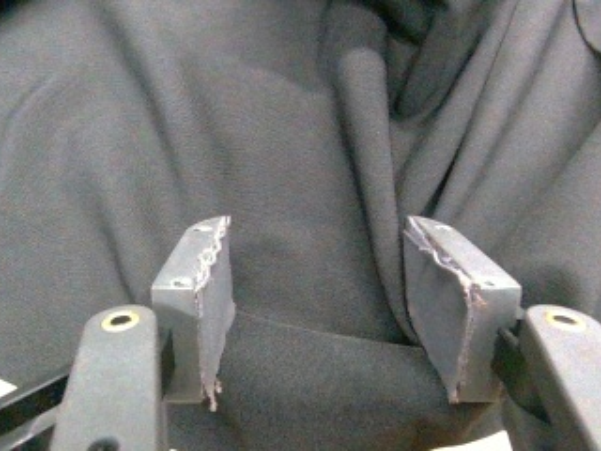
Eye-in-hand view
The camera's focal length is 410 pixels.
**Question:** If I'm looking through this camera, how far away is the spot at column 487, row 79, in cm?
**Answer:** 15.0

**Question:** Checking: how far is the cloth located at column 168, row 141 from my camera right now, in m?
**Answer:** 0.147

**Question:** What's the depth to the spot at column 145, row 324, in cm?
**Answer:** 6.4

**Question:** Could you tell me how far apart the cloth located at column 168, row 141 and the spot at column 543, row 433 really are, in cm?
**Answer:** 13.5

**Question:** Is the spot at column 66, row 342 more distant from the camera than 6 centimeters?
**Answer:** yes

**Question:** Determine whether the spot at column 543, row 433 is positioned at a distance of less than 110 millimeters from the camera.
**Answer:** yes

